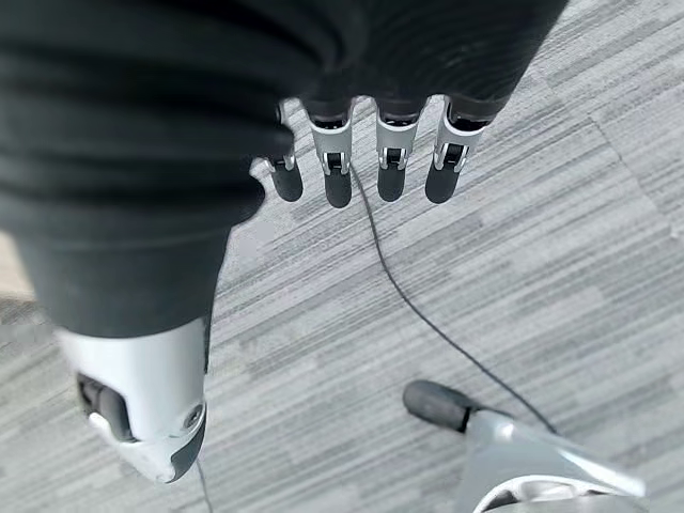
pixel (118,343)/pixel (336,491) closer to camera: Pixel (118,343).
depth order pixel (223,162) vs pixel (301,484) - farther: Pixel (301,484).
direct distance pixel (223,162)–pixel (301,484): 70 centimeters.
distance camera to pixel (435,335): 61 centimeters.
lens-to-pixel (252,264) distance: 71 centimeters.
